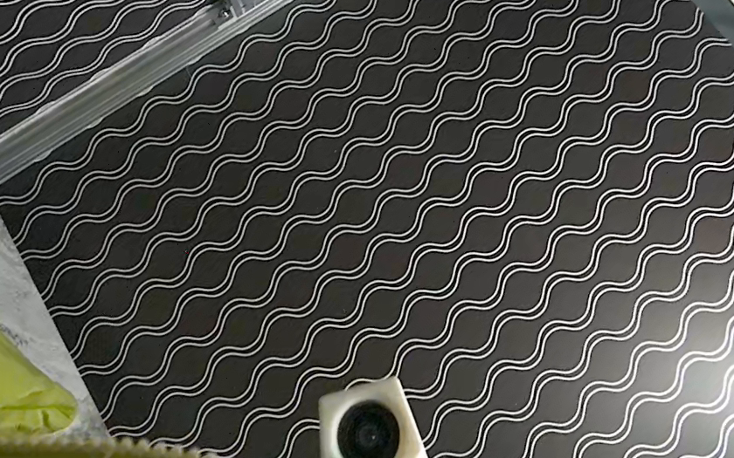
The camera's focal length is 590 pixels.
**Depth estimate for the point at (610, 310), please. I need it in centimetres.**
roughly 74 centimetres

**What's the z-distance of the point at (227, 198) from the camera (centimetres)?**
roughly 77 centimetres

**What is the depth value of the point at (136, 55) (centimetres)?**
roughly 78 centimetres

